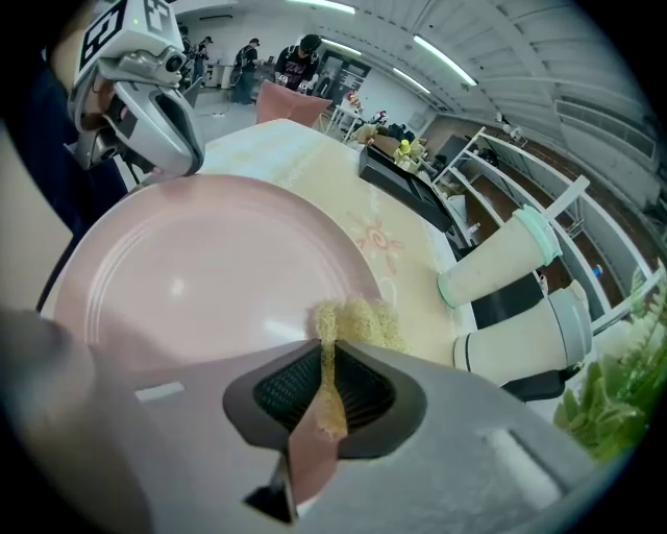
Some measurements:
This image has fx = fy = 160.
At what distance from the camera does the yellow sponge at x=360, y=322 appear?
114mm.
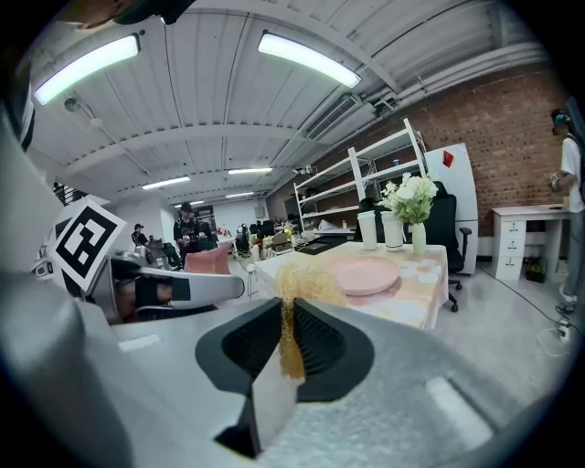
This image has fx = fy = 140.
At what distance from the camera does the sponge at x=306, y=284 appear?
111mm.
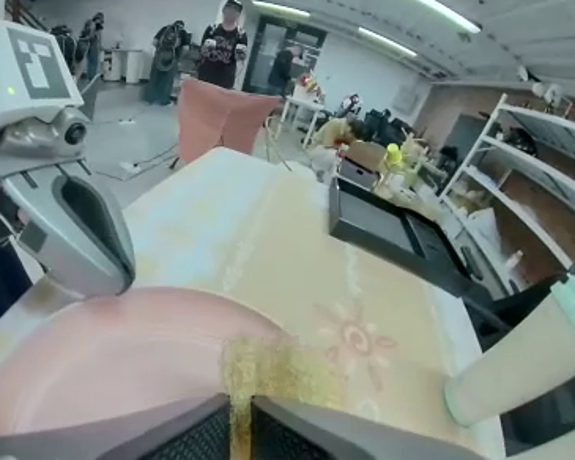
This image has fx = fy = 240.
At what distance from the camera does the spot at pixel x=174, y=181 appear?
375mm.
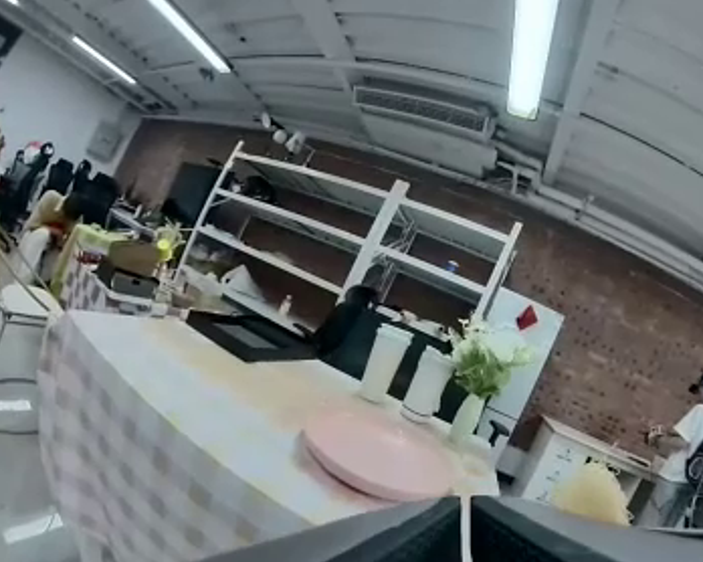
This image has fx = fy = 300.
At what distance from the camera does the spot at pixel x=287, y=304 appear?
2723mm.
